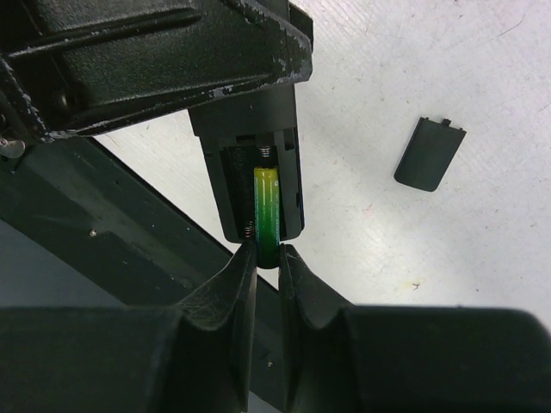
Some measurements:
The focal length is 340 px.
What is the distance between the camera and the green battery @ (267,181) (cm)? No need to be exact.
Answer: Somewhere near 13 centimeters.
